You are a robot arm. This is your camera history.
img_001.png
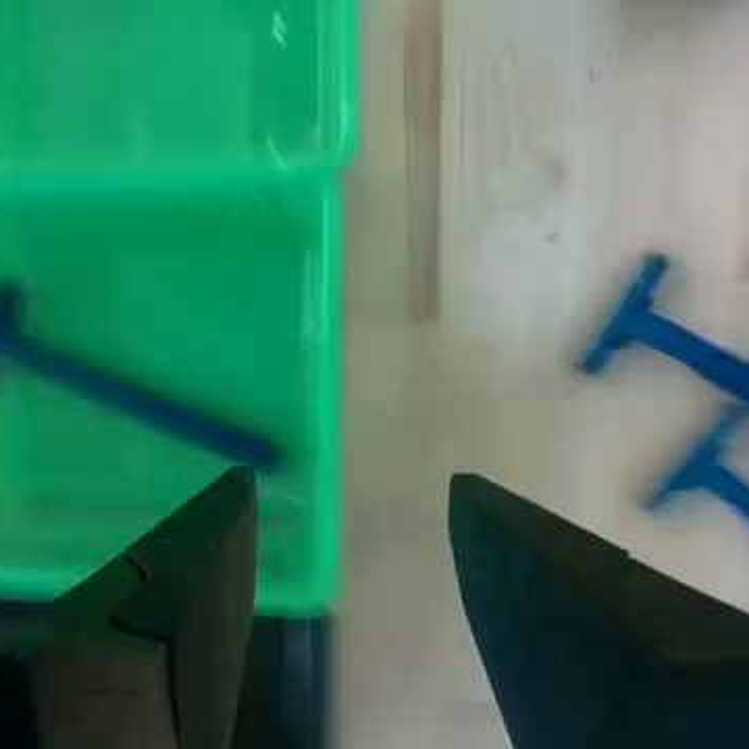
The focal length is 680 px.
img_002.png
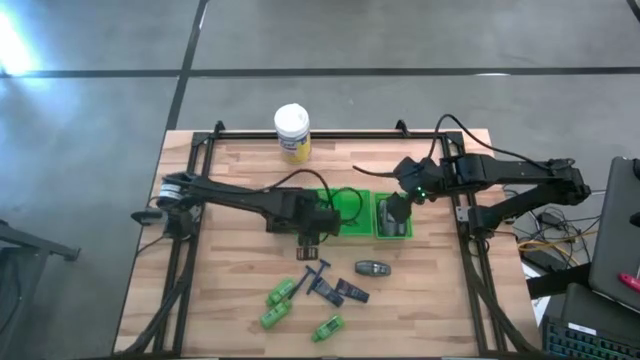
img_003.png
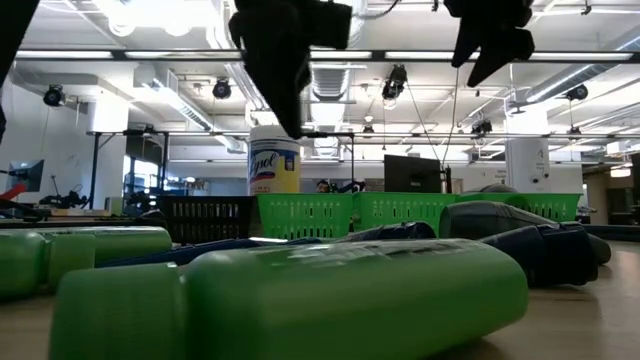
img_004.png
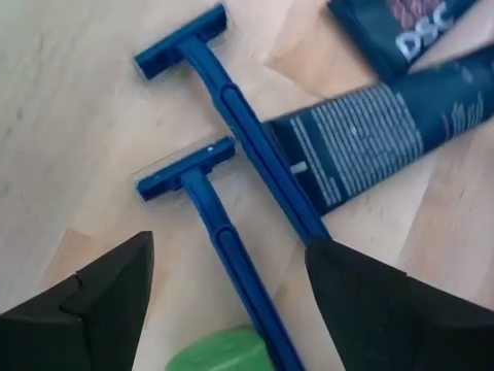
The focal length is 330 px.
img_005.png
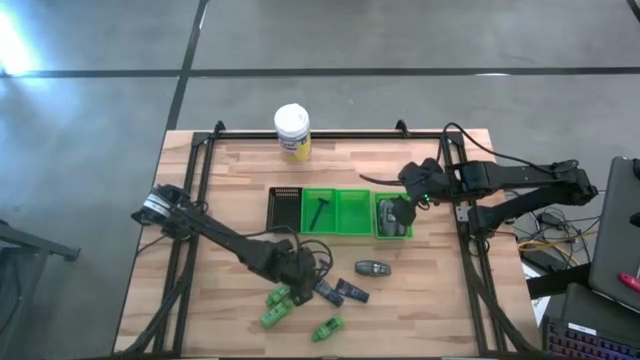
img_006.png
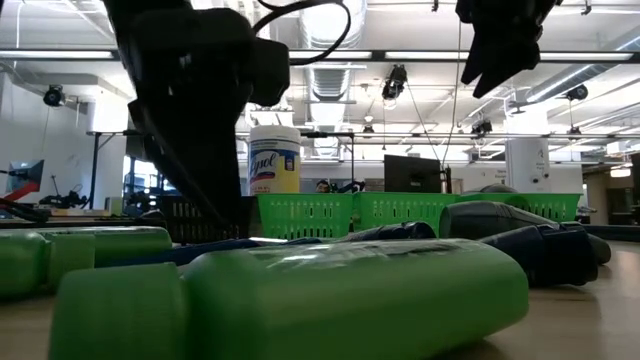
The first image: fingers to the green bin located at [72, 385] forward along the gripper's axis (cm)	12
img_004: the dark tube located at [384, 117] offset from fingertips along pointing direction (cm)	3
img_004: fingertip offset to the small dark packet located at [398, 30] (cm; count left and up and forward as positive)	(-7, 7, 6)
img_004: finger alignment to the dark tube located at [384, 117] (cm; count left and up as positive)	(-6, 4)
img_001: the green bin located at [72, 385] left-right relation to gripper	left
